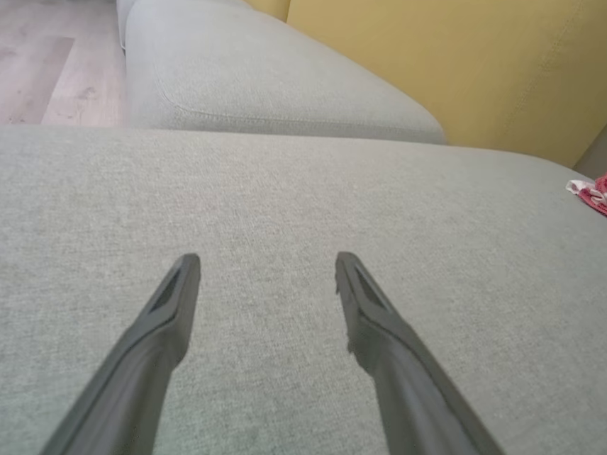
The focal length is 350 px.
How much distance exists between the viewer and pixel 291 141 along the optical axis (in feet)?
1.158

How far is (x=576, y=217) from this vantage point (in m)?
0.361

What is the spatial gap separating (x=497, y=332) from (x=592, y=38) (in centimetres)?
64.7

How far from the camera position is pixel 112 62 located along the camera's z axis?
1.540m

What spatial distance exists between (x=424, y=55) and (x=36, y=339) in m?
0.887

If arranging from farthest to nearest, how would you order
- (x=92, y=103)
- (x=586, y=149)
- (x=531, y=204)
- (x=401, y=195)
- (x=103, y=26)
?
(x=103, y=26) → (x=92, y=103) → (x=586, y=149) → (x=531, y=204) → (x=401, y=195)

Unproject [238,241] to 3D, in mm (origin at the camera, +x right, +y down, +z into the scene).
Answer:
(-37, 8, 193)

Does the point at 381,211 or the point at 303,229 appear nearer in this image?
the point at 303,229

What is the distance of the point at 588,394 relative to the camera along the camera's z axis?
0.585ft

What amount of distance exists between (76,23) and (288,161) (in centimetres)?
251.8

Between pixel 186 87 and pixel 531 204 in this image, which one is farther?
pixel 186 87

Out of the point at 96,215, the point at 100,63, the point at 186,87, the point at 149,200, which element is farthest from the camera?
the point at 100,63

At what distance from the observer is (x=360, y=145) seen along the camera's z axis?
388mm

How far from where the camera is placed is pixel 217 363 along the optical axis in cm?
13.4

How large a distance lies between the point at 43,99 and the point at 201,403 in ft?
4.564

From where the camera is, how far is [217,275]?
169 millimetres

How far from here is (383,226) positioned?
24.2cm

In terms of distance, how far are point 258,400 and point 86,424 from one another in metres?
0.083

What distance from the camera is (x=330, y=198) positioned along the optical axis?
256 millimetres

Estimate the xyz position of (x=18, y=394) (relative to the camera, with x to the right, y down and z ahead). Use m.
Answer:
(-0.097, 0.057, 0.104)

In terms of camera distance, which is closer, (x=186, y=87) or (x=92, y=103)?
(x=186, y=87)

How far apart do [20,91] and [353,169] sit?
53.82 inches

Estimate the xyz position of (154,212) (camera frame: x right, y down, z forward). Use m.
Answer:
(-0.087, -0.009, 0.195)
